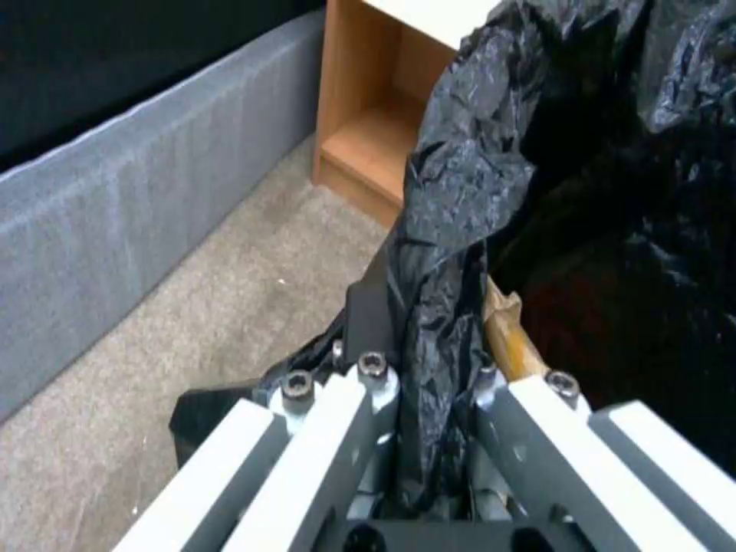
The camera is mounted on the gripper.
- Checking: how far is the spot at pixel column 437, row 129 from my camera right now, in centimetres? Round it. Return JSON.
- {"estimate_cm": 12}
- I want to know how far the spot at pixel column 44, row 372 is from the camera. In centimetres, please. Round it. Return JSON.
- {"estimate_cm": 42}
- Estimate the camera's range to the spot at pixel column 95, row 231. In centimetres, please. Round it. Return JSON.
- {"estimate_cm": 41}
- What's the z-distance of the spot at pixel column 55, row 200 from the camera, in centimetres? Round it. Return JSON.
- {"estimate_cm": 36}
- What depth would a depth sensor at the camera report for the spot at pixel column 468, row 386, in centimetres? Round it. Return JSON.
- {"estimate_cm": 10}
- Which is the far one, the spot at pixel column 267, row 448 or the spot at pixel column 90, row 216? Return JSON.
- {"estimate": "spot at pixel column 90, row 216"}
